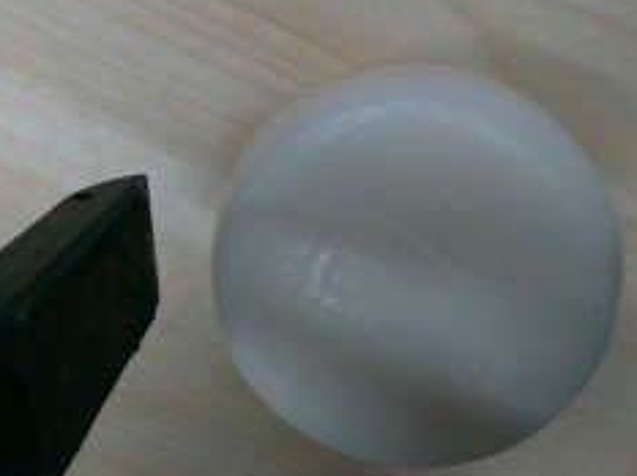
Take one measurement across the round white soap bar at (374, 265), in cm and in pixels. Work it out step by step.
True size ≈ 5.8 cm
Edges: (214, 265), (619, 265)
Size in pixels = 619 - 214 = 405 px
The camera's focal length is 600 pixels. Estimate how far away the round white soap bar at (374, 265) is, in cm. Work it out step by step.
Depth = focal length × true size / size in pixels = 600 × 5.8 / 405 = 8.6 cm
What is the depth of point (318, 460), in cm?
13.9
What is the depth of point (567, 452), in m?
0.137
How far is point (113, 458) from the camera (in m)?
0.140
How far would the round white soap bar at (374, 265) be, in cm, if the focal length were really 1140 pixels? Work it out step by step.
Depth = focal length × true size / size in pixels = 1140 × 5.8 / 405 = 16.3 cm
